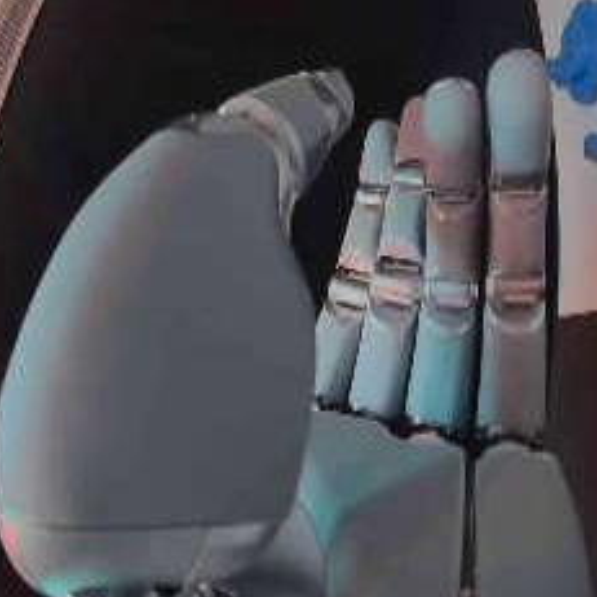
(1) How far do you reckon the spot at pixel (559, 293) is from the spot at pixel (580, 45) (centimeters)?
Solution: I get 16.0cm.
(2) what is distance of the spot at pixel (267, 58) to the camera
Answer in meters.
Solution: I'd estimate 0.705m.
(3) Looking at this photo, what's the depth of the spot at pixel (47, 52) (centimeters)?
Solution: 90.5cm, roughly.
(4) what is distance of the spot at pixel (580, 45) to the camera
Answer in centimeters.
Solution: 17.5cm, roughly.
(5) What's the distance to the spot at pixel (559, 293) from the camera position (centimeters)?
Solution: That's 25.2cm.
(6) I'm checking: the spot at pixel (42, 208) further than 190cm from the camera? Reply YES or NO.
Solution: NO.
